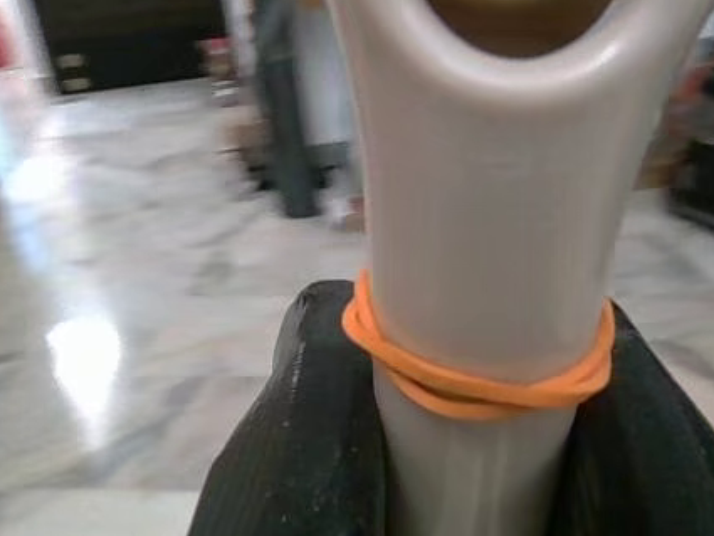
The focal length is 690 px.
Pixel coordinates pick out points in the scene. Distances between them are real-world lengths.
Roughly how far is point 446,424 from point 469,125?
36 millimetres

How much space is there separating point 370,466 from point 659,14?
6.0 cm

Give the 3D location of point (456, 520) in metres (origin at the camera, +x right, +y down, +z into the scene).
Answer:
(0.010, 0.026, 0.071)

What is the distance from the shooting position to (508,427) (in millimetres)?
62

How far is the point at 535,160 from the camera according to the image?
81 millimetres

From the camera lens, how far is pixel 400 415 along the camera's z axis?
6.4cm

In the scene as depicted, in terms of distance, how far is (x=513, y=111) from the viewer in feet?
0.256

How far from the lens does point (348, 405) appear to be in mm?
66

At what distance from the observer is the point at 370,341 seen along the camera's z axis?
6.3 cm

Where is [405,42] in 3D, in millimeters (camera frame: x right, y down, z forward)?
(6, -26, 79)

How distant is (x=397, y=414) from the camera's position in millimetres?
64

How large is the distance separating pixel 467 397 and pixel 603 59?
0.143ft

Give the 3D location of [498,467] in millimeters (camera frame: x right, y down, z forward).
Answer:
(14, 19, 65)

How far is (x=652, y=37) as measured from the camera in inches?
3.07

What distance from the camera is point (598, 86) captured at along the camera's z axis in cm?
7.8
